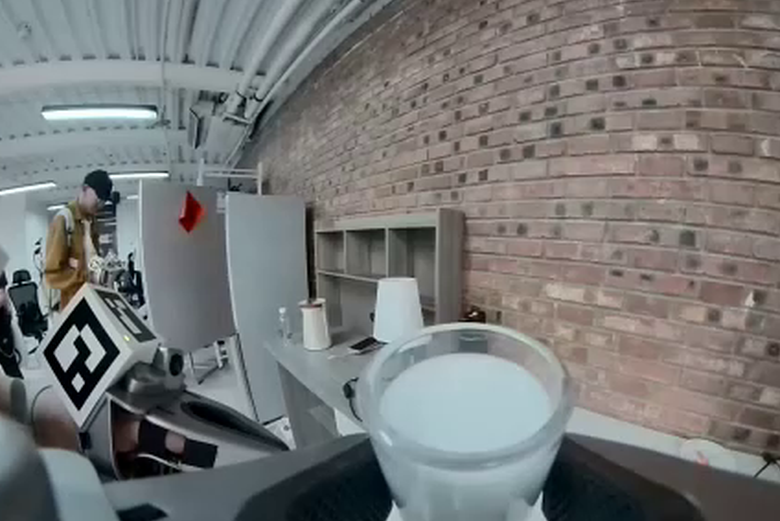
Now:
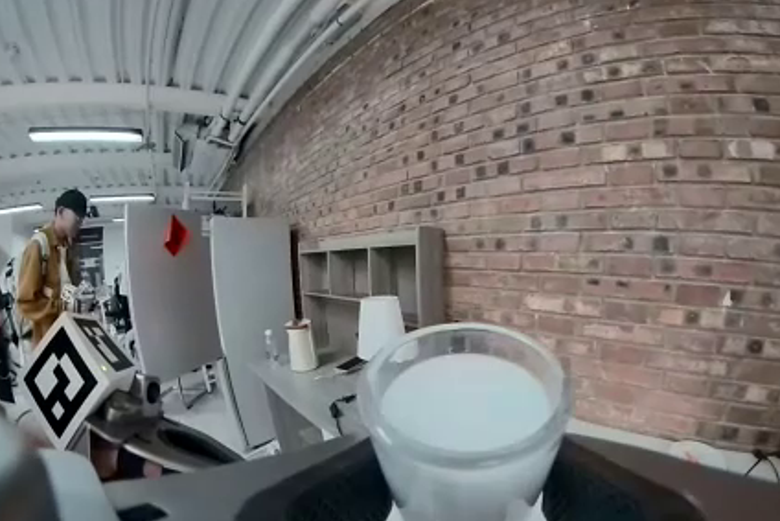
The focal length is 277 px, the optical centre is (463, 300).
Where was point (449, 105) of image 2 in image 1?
[474, 85]
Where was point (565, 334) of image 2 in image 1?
[584, 324]
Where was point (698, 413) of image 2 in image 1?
[712, 412]
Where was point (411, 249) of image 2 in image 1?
[430, 231]
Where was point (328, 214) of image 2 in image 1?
[345, 193]
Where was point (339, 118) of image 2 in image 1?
[358, 96]
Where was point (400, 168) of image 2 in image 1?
[420, 148]
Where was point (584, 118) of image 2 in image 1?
[614, 105]
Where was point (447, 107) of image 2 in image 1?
[472, 87]
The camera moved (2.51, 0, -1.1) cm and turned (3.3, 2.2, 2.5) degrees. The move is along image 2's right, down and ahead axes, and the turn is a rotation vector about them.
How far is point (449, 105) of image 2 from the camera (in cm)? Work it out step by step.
In image 1: (474, 85)
Lens distortion: too large to triangulate
Depth by eye ≈ 89.7 cm
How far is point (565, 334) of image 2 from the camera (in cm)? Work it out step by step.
In image 1: (584, 324)
Lens distortion: small
With the camera's turn undone = (584, 324) rotated by (-3.3, -2.2, -2.5) degrees = (573, 335)
Disparity in x = 573 - 565 = 8 px, too small to triangulate
Depth by eye ≈ 77.4 cm
